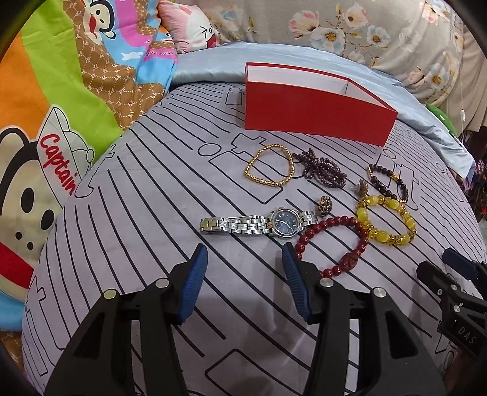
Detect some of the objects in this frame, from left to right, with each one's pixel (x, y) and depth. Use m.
1. red box: [278, 97], 0.197 m
2. silver wristwatch: [283, 222], 0.140 m
3. black bead bracelet: [326, 171], 0.175 m
4. red bead bracelet: [349, 260], 0.118 m
5. black bead bracelet: [377, 184], 0.172 m
6. yellow bead bracelet: [381, 236], 0.130 m

